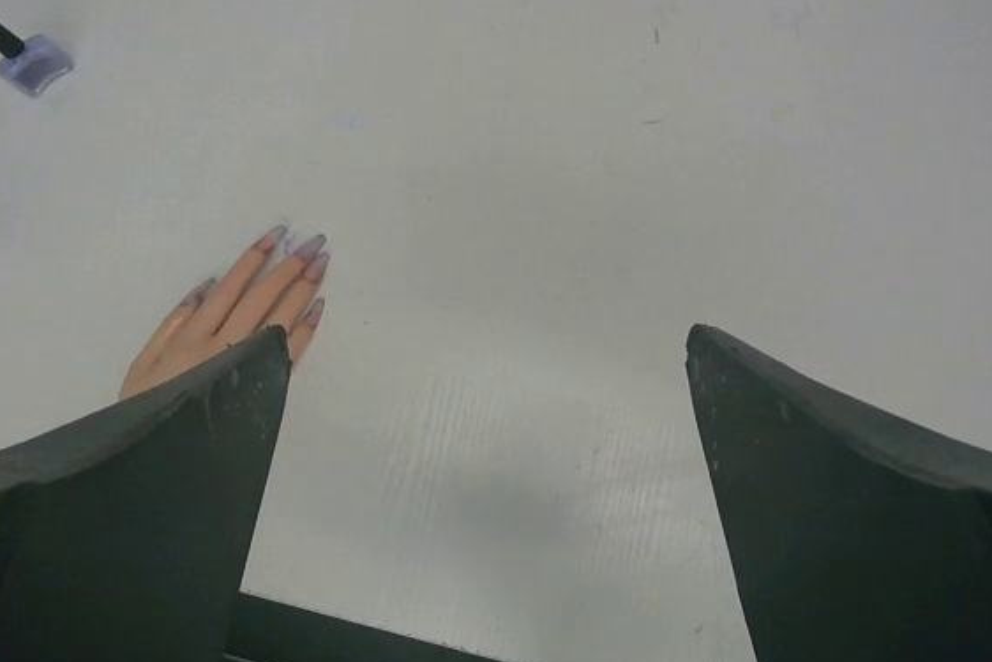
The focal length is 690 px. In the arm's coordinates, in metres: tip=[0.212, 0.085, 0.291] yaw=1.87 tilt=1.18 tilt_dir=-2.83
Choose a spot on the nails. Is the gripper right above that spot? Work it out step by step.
Nails: at (299, 251)
Where the gripper would land: (506, 425)
Error right in the picture ~ -0.134 m
Error up in the picture ~ 0.109 m
Picture right, in the arm's axes = (cos(yaw), sin(yaw)) = (cos(1.87), sin(1.87)) = (-0.295, 0.956)
Picture up, in the arm's axes = (-sin(yaw), cos(yaw)) = (-0.956, -0.295)
Move = error right * picture right + error up * picture up = -0.134 * (-0.295, 0.956) + 0.109 * (-0.956, -0.295) = (-0.065, -0.160) m
New position = tip + move = (0.212, 0.085) + (-0.065, -0.160) = (0.147, -0.075) m
Distance to move = sqrt((-0.065)**2 + (-0.160)**2) = 0.173 m
Lined up (within 0.02 m)? 0.173 >= 0.02, so no
